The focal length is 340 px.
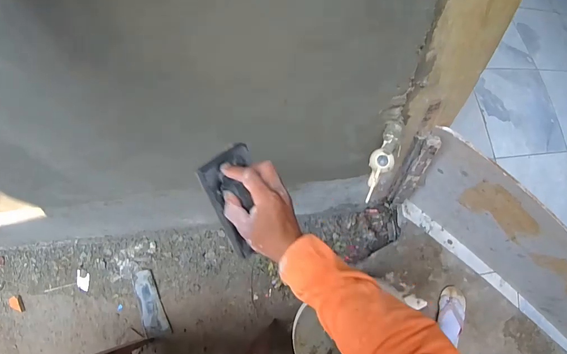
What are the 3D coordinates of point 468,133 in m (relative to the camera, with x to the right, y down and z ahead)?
(0.688, -0.170, 1.145)

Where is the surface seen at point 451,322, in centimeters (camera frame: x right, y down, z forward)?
(55.1, 46.2, 94.6)

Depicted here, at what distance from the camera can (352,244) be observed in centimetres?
128.7

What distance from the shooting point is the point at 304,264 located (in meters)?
0.379

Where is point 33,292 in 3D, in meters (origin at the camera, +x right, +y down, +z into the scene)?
(-1.365, 0.608, 1.429)

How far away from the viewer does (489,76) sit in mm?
1206

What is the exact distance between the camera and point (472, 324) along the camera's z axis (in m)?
0.991

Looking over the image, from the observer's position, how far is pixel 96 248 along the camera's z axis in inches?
56.71

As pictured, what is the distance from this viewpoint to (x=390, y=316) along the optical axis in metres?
0.333

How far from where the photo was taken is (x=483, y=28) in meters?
0.373

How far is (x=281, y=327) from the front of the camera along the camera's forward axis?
1204 millimetres

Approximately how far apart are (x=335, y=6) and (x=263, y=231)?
261 mm

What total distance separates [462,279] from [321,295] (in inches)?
35.51

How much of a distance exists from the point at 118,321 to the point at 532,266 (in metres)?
1.619

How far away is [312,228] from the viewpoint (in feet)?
4.426

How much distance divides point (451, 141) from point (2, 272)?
7.616ft
